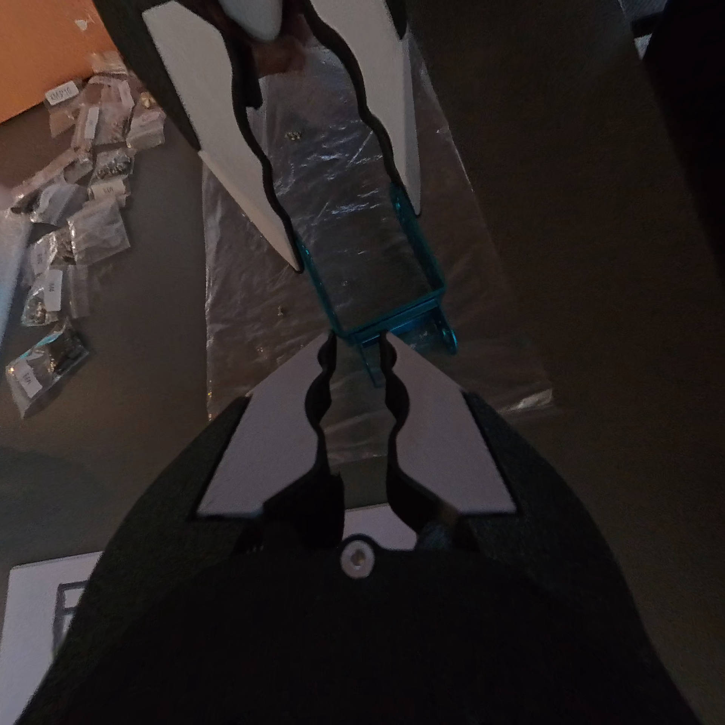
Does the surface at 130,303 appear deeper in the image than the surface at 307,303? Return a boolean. true
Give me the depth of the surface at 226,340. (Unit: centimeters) 18.7
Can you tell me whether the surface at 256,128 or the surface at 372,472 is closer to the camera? surface at 372,472
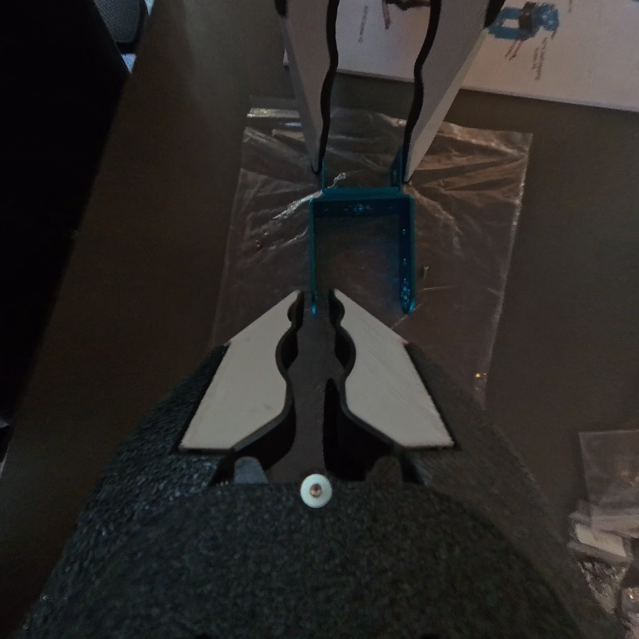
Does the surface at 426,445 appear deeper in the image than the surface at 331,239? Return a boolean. false
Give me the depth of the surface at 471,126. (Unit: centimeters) 16.7
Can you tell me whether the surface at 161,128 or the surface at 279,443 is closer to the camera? surface at 279,443
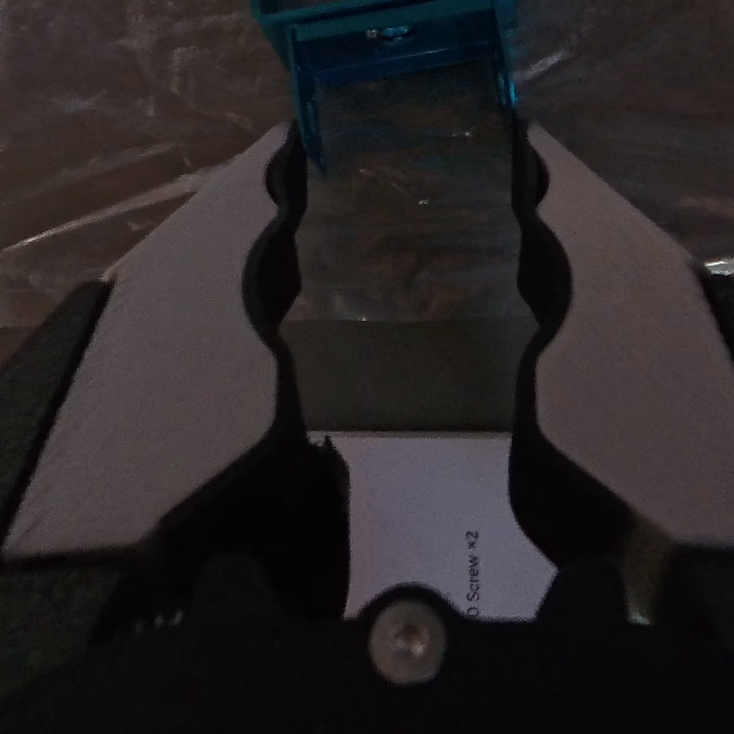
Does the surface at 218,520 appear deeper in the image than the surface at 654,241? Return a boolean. false
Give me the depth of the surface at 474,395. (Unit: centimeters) 15.1
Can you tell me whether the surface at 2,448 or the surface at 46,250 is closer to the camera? surface at 2,448
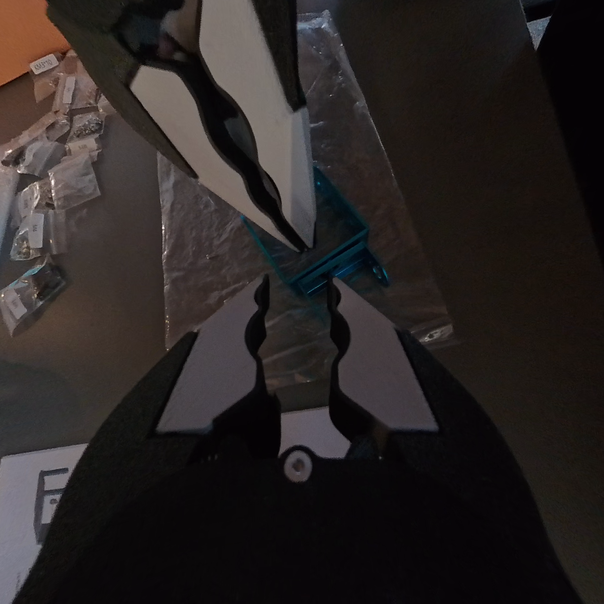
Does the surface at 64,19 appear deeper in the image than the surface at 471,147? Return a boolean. false
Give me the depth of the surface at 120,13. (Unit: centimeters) 8.8
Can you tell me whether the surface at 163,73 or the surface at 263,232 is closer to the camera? surface at 163,73
